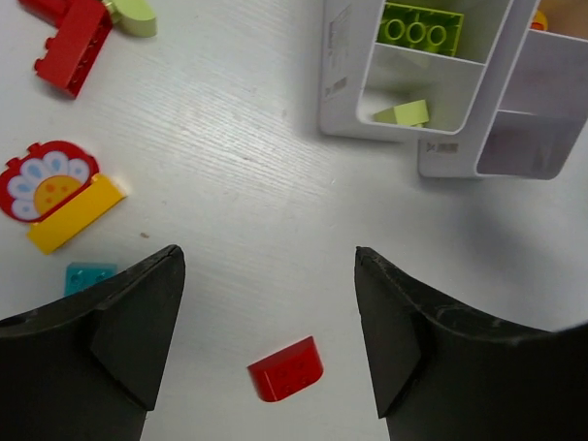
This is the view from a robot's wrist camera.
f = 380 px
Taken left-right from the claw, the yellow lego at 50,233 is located 15 cm left.
